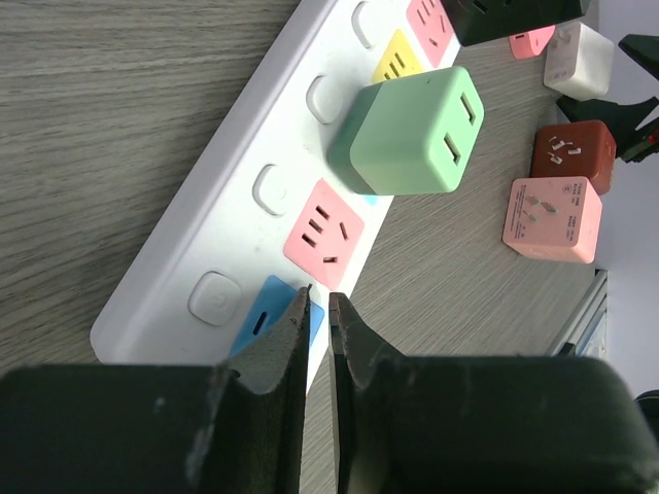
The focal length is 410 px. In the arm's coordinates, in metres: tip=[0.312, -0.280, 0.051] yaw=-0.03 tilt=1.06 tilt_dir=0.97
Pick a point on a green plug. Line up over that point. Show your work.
Green plug: pixel (412, 134)
Spot straight below the gripper: (261, 287)
Offset right in the image ≈ 0.009 m
Offset up in the image ≈ 0.056 m
Image right, in the arm's axes = (cos(yaw), sin(yaw)) = (cos(-0.03), sin(-0.03)) = (1.000, -0.030)
Image up, in the arm's axes = (-sin(yaw), cos(yaw)) = (0.030, 1.000)
Move = offset right · image right + offset up · image up = 0.009 · (1.000, -0.030) + 0.056 · (0.030, 1.000) = (0.011, 0.056) m
Target = tip + move = (0.312, -0.280) + (0.011, 0.056) = (0.323, -0.224) m
Length of the move = √(0.011² + 0.056²) = 0.057 m
Lined up to begin with (within 0.02 m)? 0.057 ≥ 0.02, so no
